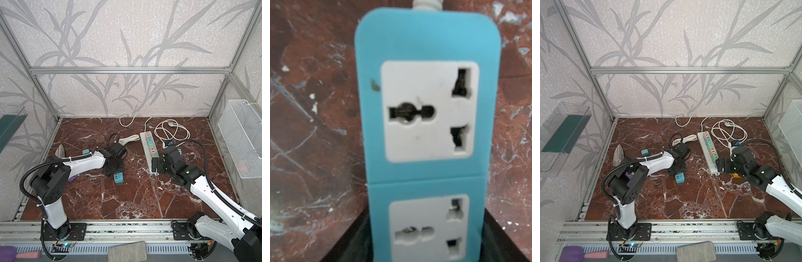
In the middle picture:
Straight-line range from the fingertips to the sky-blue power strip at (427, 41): 0.085m.
